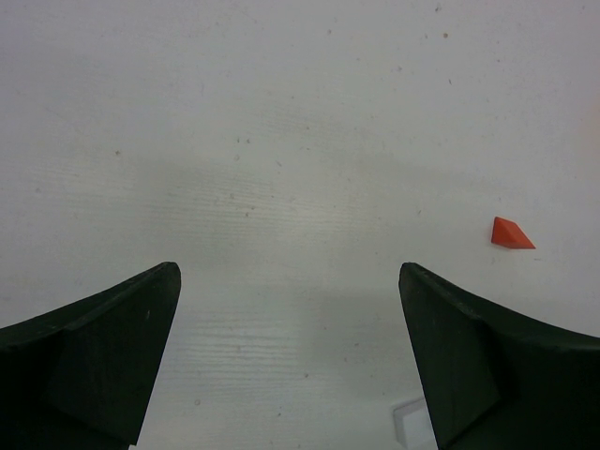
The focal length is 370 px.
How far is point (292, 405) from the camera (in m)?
0.294
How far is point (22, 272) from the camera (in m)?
0.237
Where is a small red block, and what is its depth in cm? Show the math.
Pixel: (507, 234)
Edge pixels: (493, 229), (530, 241)
Size in pixels = sqrt((530 - 493)^2 + (241 - 229)^2) = 39 px
Actual size ≈ 3.7 cm
Distance = focal length * actual size / size in pixels = 370 * 3.7 / 39 = 35.1 cm
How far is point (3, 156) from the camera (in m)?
0.237
